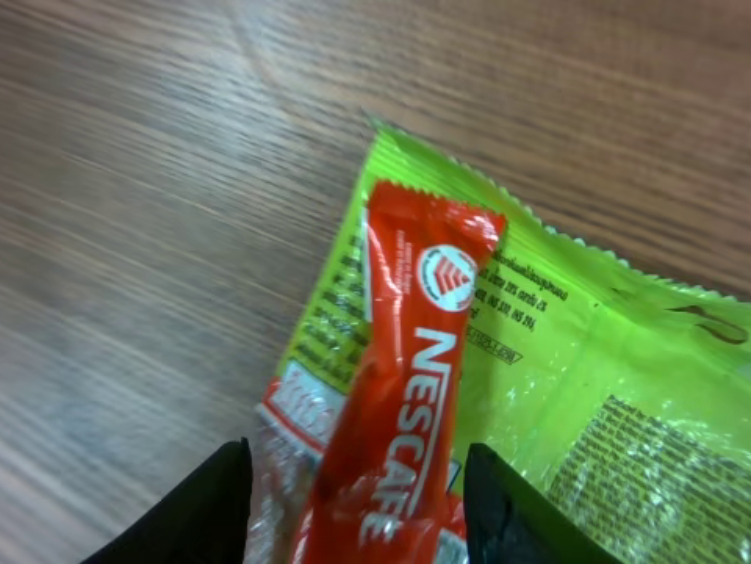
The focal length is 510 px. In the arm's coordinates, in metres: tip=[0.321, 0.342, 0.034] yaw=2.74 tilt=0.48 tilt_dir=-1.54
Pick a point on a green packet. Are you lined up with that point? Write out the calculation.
Green packet: pixel (662, 397)
Spot straight below the gripper: (364, 452)
Offset right in the picture ≈ 0.063 m
Offset up in the picture ≈ 0.010 m
Picture right, in the arm's axes = (cos(yaw), sin(yaw)) = (cos(2.74), sin(2.74)) = (-0.920, 0.391)
Picture up, in the arm's axes = (-sin(yaw), cos(yaw)) = (-0.391, -0.920)
Move = offset right · picture right + offset up · picture up = 0.063 · (-0.920, 0.391) + 0.010 · (-0.391, -0.920) = (-0.062, 0.015) m
Target = tip + move = (0.321, 0.342) + (-0.062, 0.015) = (0.259, 0.357) m
Distance to move = √((-0.062)² + 0.015²) = 0.064 m
Lined up (within 0.02 m)? 0.064 ≥ 0.02, so no
